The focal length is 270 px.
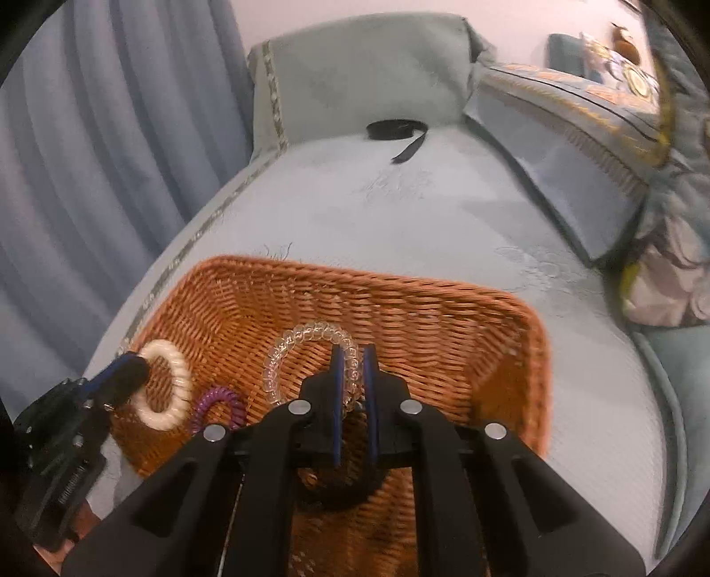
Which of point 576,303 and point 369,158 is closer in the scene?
point 576,303

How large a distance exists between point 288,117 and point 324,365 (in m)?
0.909

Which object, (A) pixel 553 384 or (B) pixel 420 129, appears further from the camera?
(B) pixel 420 129

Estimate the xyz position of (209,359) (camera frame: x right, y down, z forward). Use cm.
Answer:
(-13.4, 6.6, 22.1)

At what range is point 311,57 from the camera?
0.668 meters

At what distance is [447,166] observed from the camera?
472mm

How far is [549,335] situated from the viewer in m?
0.196

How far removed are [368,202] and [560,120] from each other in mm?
361

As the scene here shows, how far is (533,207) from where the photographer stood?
13.74 inches

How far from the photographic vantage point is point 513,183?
0.413 meters

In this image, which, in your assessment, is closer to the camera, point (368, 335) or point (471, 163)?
point (368, 335)

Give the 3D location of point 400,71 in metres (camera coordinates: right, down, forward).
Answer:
(0.148, -0.697, 0.663)

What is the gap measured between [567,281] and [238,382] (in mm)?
345

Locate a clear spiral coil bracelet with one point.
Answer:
[306,351]

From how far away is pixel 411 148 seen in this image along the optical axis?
568 millimetres

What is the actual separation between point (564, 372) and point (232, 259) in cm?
30.6

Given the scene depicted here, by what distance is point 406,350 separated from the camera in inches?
7.45

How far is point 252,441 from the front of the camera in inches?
2.48
